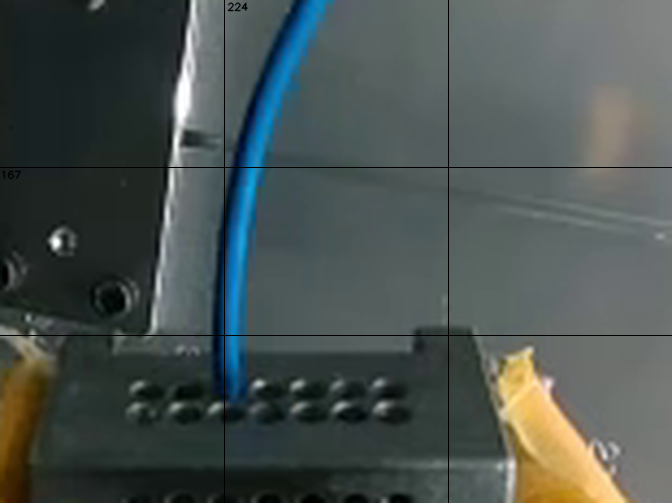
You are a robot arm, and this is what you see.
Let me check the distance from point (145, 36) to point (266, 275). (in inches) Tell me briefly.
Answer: Roughly 2.5 in.
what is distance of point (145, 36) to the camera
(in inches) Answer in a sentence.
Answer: The depth is 11.8 in.
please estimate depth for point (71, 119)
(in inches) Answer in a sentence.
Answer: I'd estimate 12.1 in.
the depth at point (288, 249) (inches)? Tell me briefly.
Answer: Roughly 12.1 in.
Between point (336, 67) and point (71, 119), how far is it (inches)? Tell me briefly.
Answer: Estimated: 2.6 in.
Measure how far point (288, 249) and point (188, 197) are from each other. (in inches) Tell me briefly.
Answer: Approximately 1.1 in.
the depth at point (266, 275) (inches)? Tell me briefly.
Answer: Approximately 12.2 in.
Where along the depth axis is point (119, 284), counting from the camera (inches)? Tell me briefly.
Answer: Somewhere near 12.2 in.
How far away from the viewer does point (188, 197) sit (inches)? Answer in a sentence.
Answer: It's about 12.2 in away.
